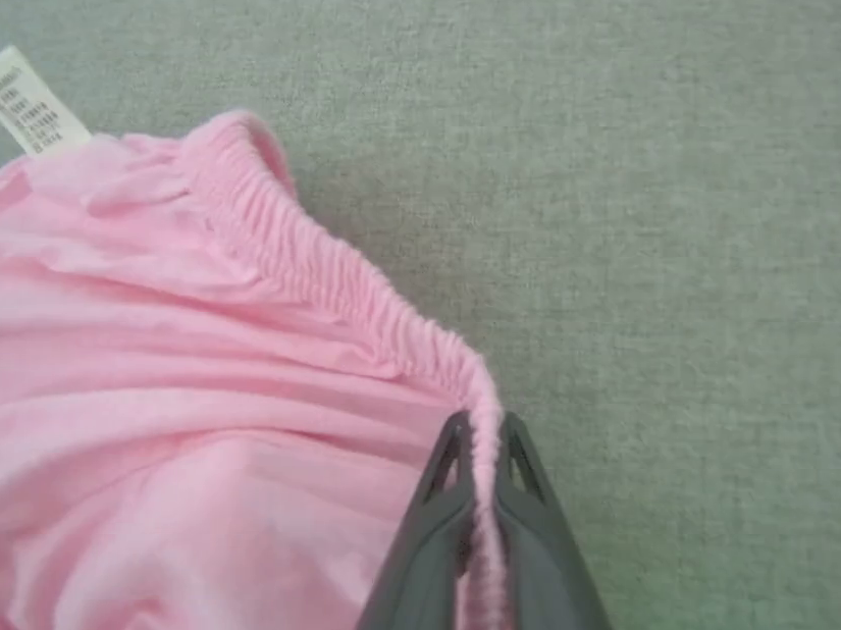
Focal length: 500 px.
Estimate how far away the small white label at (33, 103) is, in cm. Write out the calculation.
Real size: about 2.1 cm
Opposite edges: (6, 127), (50, 89)
Size in the image = sqrt((50 - 6)^2 + (127 - 89)^2) = 58 px
Distance = focal length * real size / size in the image = 500 * 2.1 / 58 = 18.1 cm
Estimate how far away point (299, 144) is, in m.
0.149
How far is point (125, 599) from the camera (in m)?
0.108
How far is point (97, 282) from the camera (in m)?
0.134
